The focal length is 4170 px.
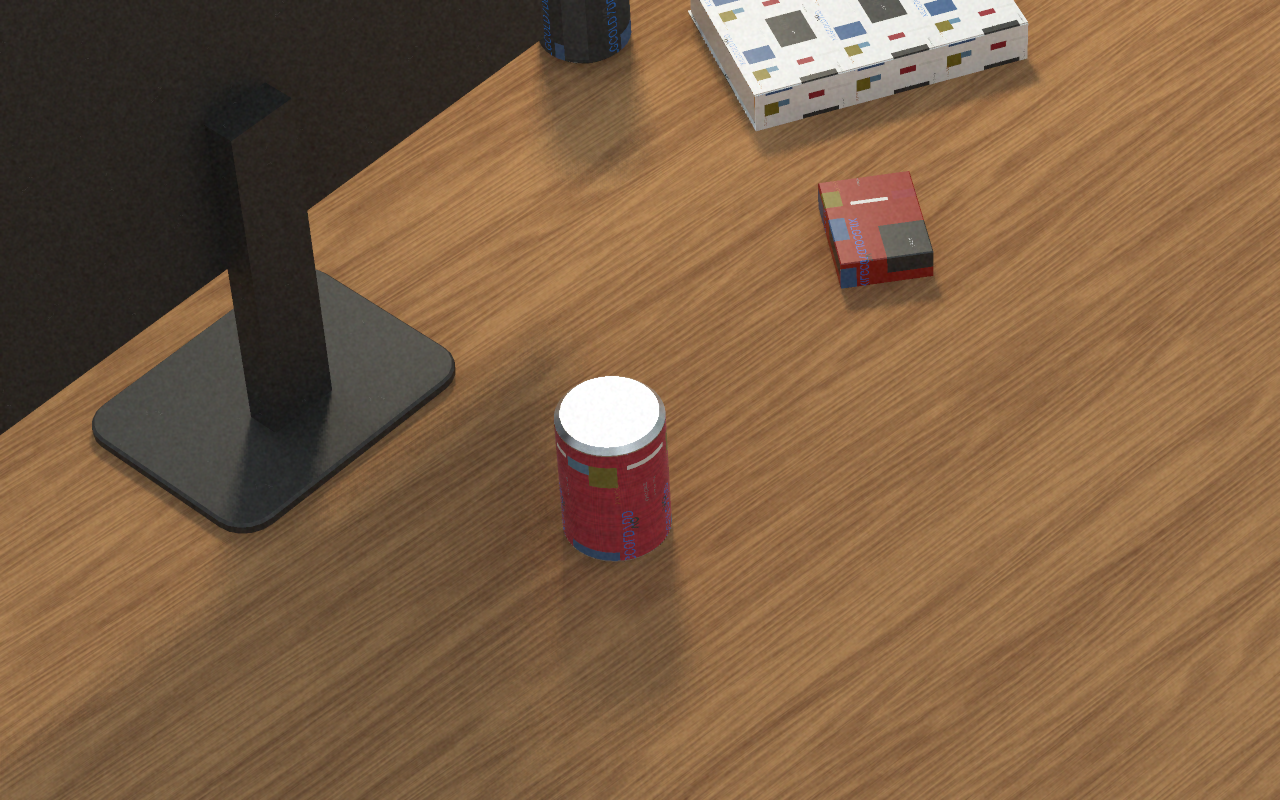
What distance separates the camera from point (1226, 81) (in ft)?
10.234

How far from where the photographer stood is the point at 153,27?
8.621ft

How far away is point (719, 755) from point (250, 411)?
0.447 meters

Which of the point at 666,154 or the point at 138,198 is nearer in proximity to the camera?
the point at 138,198

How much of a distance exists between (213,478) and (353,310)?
0.185m

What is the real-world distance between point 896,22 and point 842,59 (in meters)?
0.058

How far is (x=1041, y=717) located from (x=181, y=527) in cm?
60.4

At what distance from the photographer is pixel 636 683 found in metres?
2.725

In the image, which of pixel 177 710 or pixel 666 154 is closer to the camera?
pixel 177 710

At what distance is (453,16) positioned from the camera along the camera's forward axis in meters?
2.865

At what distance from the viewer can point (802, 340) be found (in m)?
2.944

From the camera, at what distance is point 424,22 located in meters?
2.843

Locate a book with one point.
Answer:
(850, 49)

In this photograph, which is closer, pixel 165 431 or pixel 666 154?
pixel 165 431

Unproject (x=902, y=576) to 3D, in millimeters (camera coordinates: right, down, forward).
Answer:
(175, 118, 2781)

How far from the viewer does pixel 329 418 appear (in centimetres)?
289.7

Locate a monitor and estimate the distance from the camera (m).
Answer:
[206, 186], 2.744 m

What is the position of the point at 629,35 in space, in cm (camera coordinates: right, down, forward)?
(-0.8, -27.8, 317.4)

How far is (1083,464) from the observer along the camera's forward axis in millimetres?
2846
